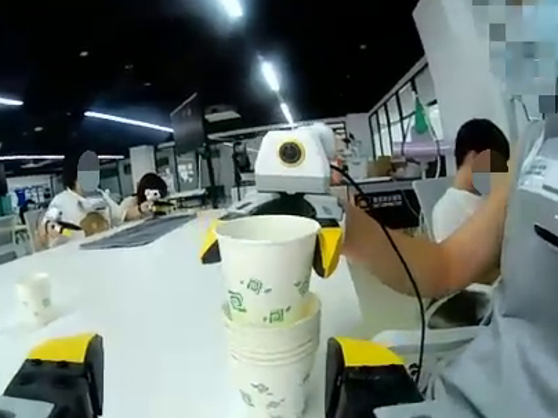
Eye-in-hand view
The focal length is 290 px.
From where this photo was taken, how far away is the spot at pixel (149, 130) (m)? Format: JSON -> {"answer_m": 5.47}
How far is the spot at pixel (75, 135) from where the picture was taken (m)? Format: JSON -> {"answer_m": 4.76}
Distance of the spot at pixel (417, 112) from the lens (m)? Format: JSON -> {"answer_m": 2.61}
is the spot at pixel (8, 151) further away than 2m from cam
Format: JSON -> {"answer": true}
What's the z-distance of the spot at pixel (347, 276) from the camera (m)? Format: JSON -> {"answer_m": 0.55}
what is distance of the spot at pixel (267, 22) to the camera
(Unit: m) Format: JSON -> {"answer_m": 3.04}
